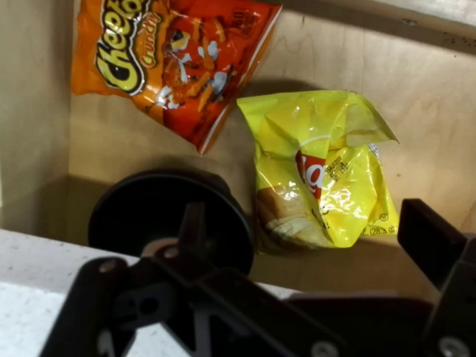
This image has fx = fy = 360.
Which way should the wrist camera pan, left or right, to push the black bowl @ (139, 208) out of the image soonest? right
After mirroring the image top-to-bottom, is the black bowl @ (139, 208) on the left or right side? left
